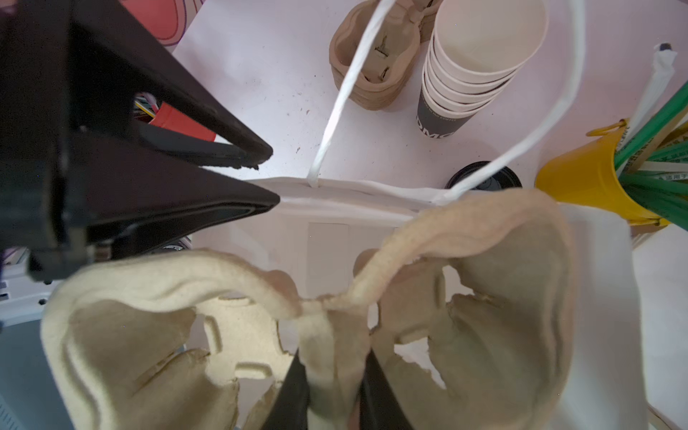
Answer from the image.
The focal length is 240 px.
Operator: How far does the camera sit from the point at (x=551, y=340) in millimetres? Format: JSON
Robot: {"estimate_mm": 96}
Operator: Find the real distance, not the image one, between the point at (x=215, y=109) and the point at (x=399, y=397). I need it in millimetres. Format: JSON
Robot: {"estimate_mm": 144}
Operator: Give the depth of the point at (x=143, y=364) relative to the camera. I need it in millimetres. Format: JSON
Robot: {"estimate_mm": 112}
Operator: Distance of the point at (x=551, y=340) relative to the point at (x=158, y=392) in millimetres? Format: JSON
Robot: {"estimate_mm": 174}
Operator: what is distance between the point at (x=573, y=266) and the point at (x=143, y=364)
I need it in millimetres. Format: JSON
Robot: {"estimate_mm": 182}
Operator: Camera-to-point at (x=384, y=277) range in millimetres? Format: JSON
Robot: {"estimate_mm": 77}
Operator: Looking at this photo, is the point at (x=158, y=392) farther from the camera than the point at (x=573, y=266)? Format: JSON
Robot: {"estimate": true}
